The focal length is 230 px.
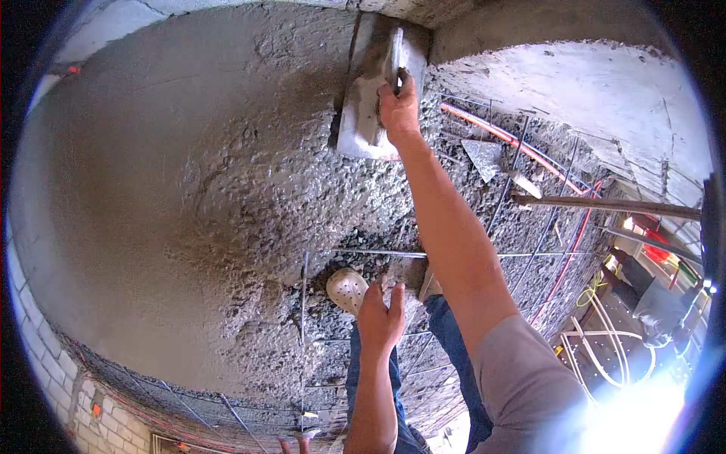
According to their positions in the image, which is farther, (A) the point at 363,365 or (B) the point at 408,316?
(B) the point at 408,316

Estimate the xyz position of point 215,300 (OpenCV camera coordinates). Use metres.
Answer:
(-0.412, 0.188, 0.526)

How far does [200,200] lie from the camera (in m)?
0.41

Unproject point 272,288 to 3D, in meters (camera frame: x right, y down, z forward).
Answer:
(-0.263, 0.160, 0.615)

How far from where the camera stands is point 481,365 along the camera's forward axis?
0.20 m

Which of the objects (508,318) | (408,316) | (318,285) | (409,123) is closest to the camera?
(508,318)

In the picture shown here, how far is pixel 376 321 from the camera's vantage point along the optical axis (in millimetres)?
351

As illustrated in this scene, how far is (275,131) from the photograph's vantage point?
39.2cm

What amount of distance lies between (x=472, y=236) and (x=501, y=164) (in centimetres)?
52.0

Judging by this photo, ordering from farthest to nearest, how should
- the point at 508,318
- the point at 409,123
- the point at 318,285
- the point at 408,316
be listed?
the point at 408,316 > the point at 318,285 > the point at 409,123 > the point at 508,318

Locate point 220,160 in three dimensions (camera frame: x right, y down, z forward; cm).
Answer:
(-29.0, -14.5, 38.8)

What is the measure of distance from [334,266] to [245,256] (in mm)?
266

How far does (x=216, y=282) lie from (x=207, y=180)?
26.8 centimetres

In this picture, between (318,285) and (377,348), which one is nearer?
(377,348)

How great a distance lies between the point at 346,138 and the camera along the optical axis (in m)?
0.43

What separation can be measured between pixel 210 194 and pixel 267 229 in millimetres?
153

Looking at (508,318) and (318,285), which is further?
(318,285)

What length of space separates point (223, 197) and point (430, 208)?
401 millimetres

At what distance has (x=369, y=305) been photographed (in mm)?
373

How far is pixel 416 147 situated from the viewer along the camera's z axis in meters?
0.32

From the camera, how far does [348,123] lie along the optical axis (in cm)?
41.1

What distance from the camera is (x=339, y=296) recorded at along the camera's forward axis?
0.68 m

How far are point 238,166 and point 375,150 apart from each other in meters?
0.28
